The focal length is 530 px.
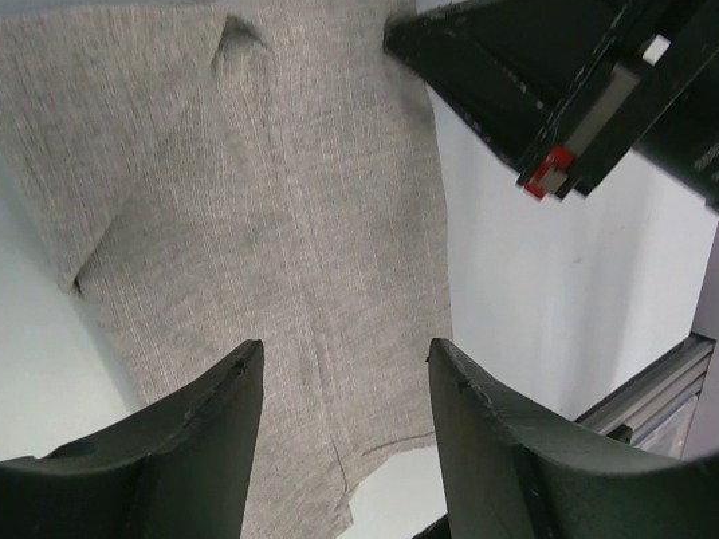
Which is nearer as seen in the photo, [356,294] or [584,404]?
[356,294]

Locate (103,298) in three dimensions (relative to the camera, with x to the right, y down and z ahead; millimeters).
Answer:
(-84, 9, 170)

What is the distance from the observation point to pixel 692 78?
0.150 m

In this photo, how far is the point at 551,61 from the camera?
0.596 ft

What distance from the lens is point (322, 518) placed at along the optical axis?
0.261m

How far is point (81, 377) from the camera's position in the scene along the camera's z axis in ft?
0.610

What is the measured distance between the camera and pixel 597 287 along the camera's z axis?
429 mm

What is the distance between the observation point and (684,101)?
0.154 meters

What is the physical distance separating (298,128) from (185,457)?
5.94 inches

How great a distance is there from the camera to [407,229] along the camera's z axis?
24.8 centimetres

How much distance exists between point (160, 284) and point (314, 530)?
6.02 inches

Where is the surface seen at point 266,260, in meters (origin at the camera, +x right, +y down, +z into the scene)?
(-0.038, -0.004, 0.210)

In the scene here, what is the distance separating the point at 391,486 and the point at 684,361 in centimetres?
48.5

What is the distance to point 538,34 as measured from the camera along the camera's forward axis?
0.595 feet

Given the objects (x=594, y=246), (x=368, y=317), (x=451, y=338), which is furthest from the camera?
(x=594, y=246)

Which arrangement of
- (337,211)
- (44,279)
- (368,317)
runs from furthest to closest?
(368,317), (337,211), (44,279)

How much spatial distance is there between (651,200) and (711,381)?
0.368 m

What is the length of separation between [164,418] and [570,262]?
35.5 centimetres

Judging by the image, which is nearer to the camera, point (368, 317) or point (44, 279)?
point (44, 279)

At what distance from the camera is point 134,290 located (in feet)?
0.575

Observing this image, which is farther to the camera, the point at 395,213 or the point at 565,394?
the point at 565,394

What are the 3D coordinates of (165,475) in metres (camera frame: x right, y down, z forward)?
(-0.027, 0.028, 0.071)

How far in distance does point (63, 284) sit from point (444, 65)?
0.516 feet
